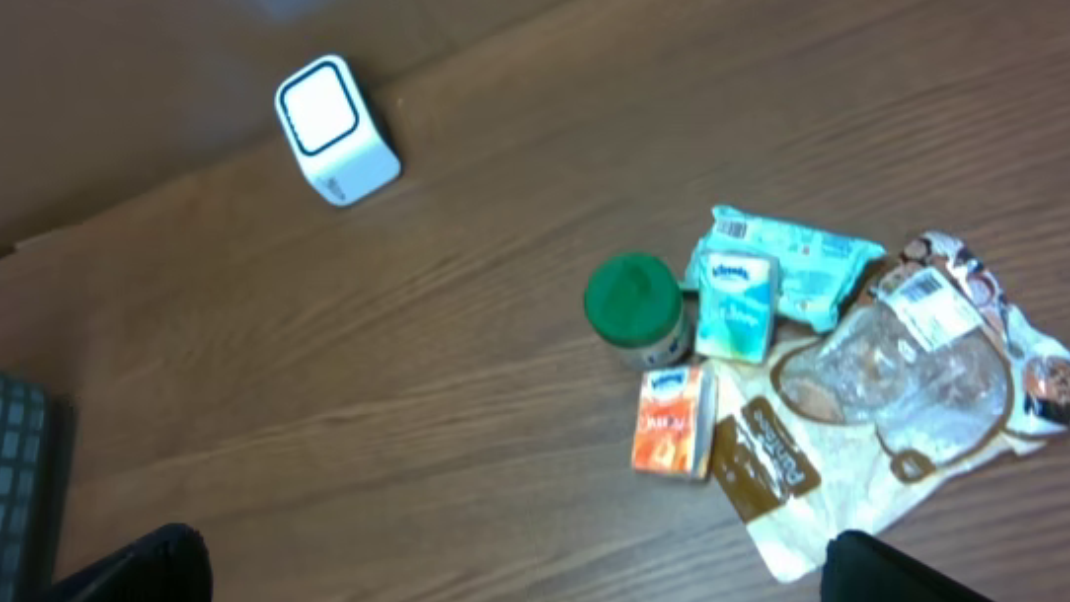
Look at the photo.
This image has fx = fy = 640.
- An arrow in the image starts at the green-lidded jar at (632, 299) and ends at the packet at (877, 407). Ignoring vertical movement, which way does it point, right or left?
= right
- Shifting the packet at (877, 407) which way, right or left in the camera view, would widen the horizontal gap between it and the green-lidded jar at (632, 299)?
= right
